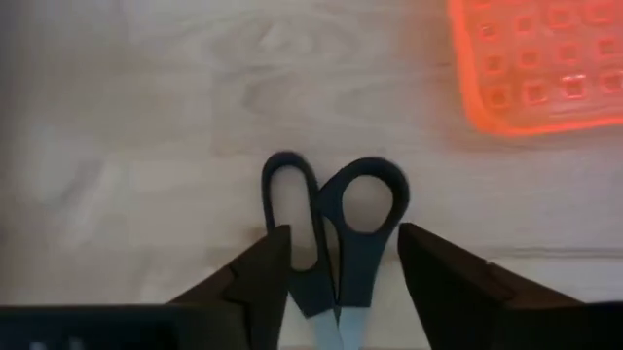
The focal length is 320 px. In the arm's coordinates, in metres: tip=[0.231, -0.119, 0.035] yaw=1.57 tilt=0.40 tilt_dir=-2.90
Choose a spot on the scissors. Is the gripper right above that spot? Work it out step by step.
Scissors: pixel (334, 310)
Where the gripper would land: (344, 220)
Gap right in the image ≈ -0.006 m
Gap up in the image ≈ -0.049 m
Image right, in the arm's axes = (cos(yaw), sin(yaw)) = (cos(1.57), sin(1.57)) = (0.001, 1.000)
Image up, in the arm's axes = (-sin(yaw), cos(yaw)) = (-1.000, 0.001)
Move = gap right × image right + gap up × image up = -0.006 × (0.001, 1.000) + (-0.049) × (-1.000, 0.001) = (0.049, -0.006) m
Target = tip + move = (0.231, -0.119) + (0.049, -0.006) = (0.280, -0.125) m
Length of the move = √(0.049² + (-0.006)²) = 0.049 m
Lined up (within 0.02 m)? 0.049 ≥ 0.02, so no
